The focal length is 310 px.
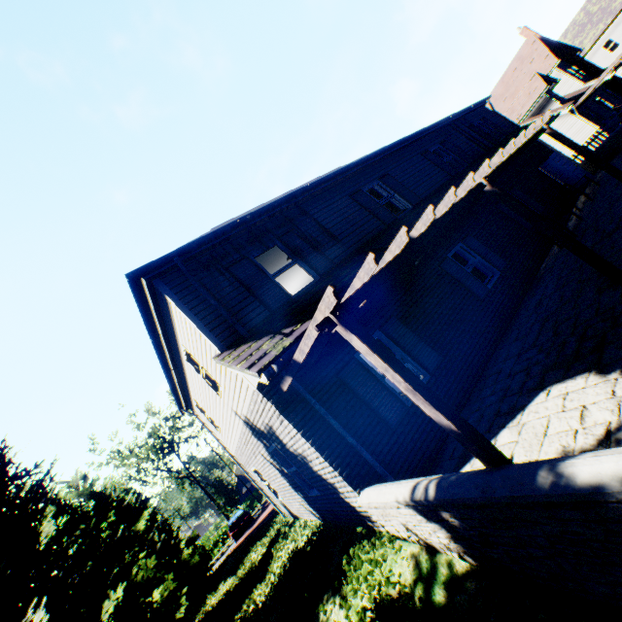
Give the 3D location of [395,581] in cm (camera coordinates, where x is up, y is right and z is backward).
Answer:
(-393, 122, -452)

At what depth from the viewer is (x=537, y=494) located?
2.41 m

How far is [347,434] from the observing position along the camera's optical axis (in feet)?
19.3

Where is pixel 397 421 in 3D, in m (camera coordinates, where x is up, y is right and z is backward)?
(-2.27, 1.79, -6.39)

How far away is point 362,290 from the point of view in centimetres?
384

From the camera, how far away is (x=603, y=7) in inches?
1421

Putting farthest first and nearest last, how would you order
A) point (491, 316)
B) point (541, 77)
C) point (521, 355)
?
1. point (541, 77)
2. point (491, 316)
3. point (521, 355)

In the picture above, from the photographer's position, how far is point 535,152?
52.2 ft

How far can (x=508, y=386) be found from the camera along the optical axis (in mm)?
6008

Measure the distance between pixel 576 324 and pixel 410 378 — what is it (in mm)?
4507

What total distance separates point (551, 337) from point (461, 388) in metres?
2.10

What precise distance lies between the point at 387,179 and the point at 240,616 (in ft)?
50.9

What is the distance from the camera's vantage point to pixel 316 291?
282 inches

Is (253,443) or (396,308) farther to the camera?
(253,443)

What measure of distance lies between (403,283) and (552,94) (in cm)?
2691

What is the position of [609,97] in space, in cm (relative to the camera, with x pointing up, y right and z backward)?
(1806, 2530, -2633)

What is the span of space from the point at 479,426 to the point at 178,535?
32536 millimetres

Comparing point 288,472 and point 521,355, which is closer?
point 521,355

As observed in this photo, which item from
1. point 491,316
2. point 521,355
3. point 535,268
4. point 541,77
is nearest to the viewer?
point 521,355

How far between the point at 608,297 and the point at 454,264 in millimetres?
4294

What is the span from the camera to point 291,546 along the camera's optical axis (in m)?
9.58

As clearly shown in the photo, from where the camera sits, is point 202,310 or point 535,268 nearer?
point 202,310

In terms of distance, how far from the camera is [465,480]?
3.20 m
